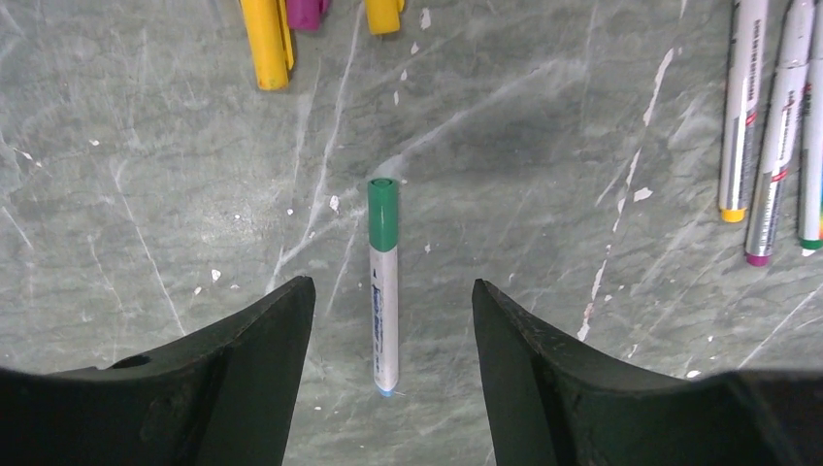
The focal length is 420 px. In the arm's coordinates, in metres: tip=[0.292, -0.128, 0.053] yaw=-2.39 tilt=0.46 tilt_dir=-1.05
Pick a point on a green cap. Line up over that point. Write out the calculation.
Green cap: at (381, 186)
Where the gripper would land: (387, 237)
Error right in the picture: about -0.002 m
Error up in the picture: about 0.023 m
Picture right, in the arm's axes = (cos(yaw), sin(yaw)) = (cos(-2.39), sin(-2.39)) = (-0.731, -0.683)
Picture up, in the arm's axes = (-sin(yaw), cos(yaw)) = (0.683, -0.731)
Move = error right * picture right + error up * picture up = -0.002 * (-0.731, -0.683) + 0.023 * (0.683, -0.731) = (0.017, -0.015) m
New position = tip + move = (0.292, -0.128) + (0.017, -0.015) = (0.309, -0.143) m
Length of the move = sqrt(0.017^2 + (-0.015)^2) = 0.023 m
Lined up before moving (within 0.02 m)? 0.023 >= 0.02, so no
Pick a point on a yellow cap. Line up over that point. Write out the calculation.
Yellow cap: at (733, 216)
Where the gripper would land: (387, 237)
Error right in the picture: about 0.166 m
Error up in the picture: about 0.005 m
Picture right, in the arm's axes = (cos(yaw), sin(yaw)) = (cos(-2.39), sin(-2.39)) = (-0.731, -0.683)
Picture up, in the arm's axes = (-sin(yaw), cos(yaw)) = (0.683, -0.731)
Move = error right * picture right + error up * picture up = 0.166 * (-0.731, -0.683) + 0.005 * (0.683, -0.731) = (-0.118, -0.117) m
New position = tip + move = (0.292, -0.128) + (-0.118, -0.117) = (0.174, -0.245) m
Length of the move = sqrt((-0.118)^2 + (-0.117)^2) = 0.166 m
Lined up before moving (within 0.02 m)? 0.166 >= 0.02, so no
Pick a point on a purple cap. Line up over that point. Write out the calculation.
Purple cap: at (758, 261)
Where the gripper would land: (387, 237)
Error right in the picture: about 0.192 m
Error up in the picture: about -0.022 m
Picture right, in the arm's axes = (cos(yaw), sin(yaw)) = (cos(-2.39), sin(-2.39)) = (-0.731, -0.683)
Picture up, in the arm's axes = (-sin(yaw), cos(yaw)) = (0.683, -0.731)
Move = error right * picture right + error up * picture up = 0.192 * (-0.731, -0.683) + (-0.022) * (0.683, -0.731) = (-0.155, -0.115) m
New position = tip + move = (0.292, -0.128) + (-0.155, -0.115) = (0.137, -0.243) m
Length of the move = sqrt((-0.155)^2 + (-0.115)^2) = 0.193 m
Lined up before moving (within 0.02 m)? 0.193 >= 0.02, so no
